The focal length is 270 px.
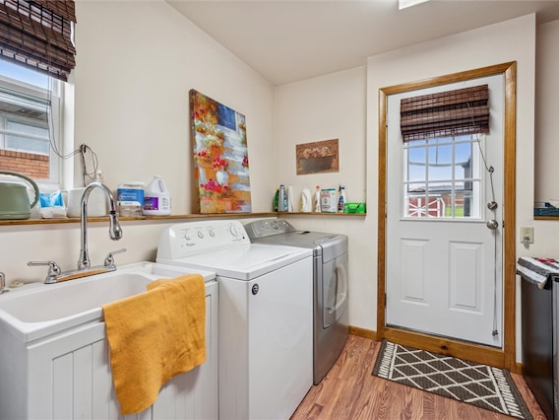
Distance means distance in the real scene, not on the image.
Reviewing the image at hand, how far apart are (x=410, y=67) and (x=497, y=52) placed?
0.58 m

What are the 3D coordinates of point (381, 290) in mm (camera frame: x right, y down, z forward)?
(888, 696, 2286)

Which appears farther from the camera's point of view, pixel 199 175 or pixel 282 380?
pixel 199 175

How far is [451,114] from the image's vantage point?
2.01m

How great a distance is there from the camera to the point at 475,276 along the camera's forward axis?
198cm

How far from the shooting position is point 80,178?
4.54ft

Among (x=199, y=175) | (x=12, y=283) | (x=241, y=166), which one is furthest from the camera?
(x=241, y=166)

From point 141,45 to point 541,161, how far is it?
9.26 ft

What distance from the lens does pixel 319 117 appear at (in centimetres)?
269

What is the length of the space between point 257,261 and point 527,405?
179 cm

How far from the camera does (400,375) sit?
1820 mm

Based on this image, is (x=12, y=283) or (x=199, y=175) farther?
(x=199, y=175)

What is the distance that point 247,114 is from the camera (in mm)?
2530

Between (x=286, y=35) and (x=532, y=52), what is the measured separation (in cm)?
173

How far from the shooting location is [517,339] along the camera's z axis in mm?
1815

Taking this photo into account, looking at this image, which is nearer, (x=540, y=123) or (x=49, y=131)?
(x=49, y=131)

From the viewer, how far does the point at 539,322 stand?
4.94ft

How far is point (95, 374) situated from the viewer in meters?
0.82

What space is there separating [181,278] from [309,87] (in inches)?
93.3

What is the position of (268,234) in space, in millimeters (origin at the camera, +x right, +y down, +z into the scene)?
(-92, 206, 2294)

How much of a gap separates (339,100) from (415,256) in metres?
1.62

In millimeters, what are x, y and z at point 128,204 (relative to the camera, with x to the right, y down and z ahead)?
(-825, -30, 1508)

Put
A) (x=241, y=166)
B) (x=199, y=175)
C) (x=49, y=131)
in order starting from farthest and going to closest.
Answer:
1. (x=241, y=166)
2. (x=199, y=175)
3. (x=49, y=131)
